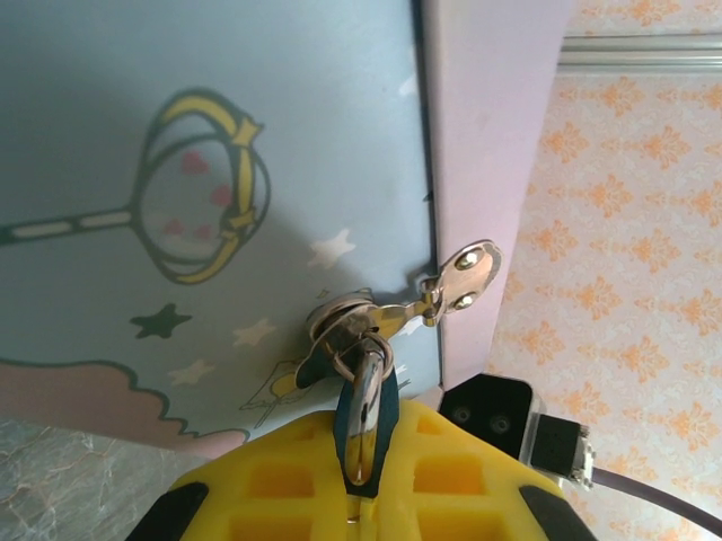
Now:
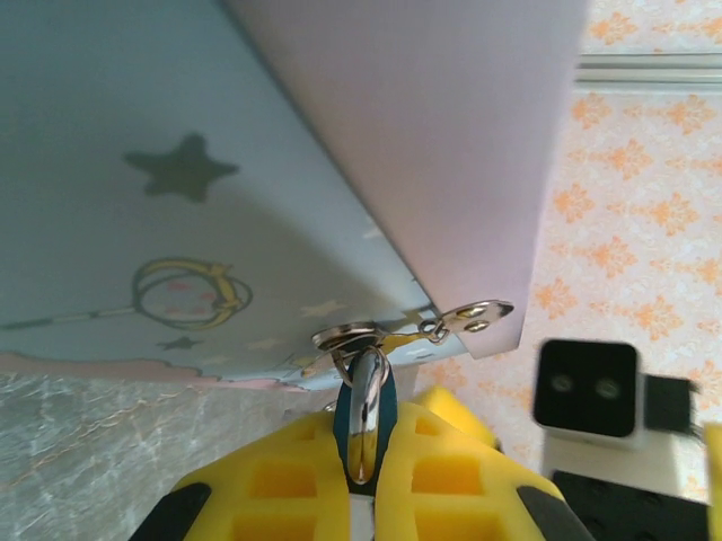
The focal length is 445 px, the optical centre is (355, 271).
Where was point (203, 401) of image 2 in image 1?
[110, 462]
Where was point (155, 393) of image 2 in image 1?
[41, 472]
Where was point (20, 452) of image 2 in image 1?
out of view
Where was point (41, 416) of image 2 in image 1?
out of view
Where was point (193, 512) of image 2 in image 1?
on the gripper
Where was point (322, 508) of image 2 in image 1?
on the gripper
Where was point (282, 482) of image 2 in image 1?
on the gripper
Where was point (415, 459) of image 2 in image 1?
on the gripper
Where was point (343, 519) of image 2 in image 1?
on the gripper
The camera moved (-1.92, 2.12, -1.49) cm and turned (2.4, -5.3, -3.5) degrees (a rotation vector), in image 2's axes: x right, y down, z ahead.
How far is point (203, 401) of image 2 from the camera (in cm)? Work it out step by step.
Same point in image 1: (110, 462)
Lens distortion: small
With the camera's turn undone = (110, 462) rotated by (-2.4, 5.3, 3.5) degrees = (146, 461)
Disparity in y = 461 - 401 = 60 px
Pixels from centre = 461 - 271 = 190 px
Depth = (focal length · move down - pixels from centre · move ahead) / disparity = (445 · 2.12 - 190 · (-1.49)) / 60 = (943.4 - (-283.1)) / 60 = 1226.5 / 60 = 20.4 cm
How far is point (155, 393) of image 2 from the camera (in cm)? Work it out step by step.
Same point in image 1: (41, 472)
Lens distortion: small
With the camera's turn undone = (41, 472) rotated by (-2.4, 5.3, 3.5) degrees = (83, 464)
Disparity in x = 83 - 155 = -72 px
Pixels from centre = 83 - 355 = -272 px
Depth = (focal length · move right - pixels from centre · move ahead) / disparity = (445 · (-1.92) - (-272) · (-1.49)) / (-72) = (-854.4 - 405.28) / (-72) = -1259.68 / (-72) = 17.5 cm
